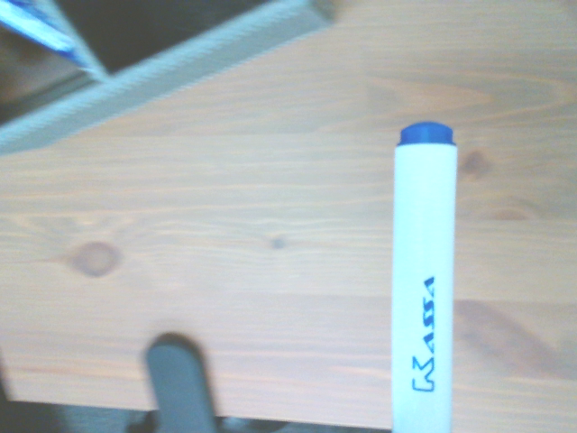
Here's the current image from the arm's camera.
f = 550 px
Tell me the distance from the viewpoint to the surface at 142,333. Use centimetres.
Around 33.8 cm.
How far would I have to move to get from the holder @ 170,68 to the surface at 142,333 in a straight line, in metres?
Somewhere around 0.181 m.
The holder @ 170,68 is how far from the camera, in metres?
Roughly 0.222 m.
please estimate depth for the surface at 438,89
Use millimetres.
Maybe 265 mm.
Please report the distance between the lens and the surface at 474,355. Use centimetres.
Roughly 29.9 cm.
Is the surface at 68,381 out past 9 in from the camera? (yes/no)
Yes.
